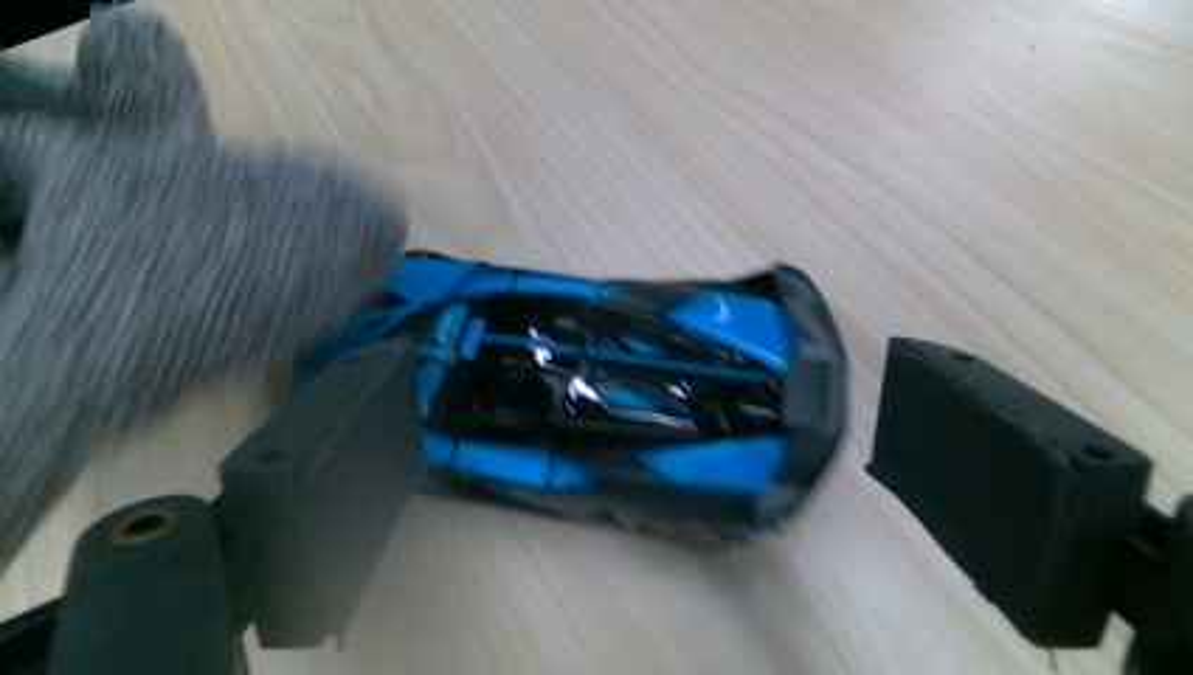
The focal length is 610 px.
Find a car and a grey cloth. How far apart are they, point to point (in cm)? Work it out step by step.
Car: at (631, 400), depth: about 14.6 cm
Grey cloth: at (203, 248), depth: about 12.9 cm
Gap across the image: about 9.8 cm
Depth gap = 14.6 - 12.9 = 1.7 cm
Straight-line distance = sqrt(gap across the image^2 + depth gap^2) = sqrt(9.8^2 + 1.7^2) = 9.9 cm
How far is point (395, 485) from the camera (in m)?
0.087
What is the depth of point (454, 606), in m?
0.154
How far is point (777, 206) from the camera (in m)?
0.210
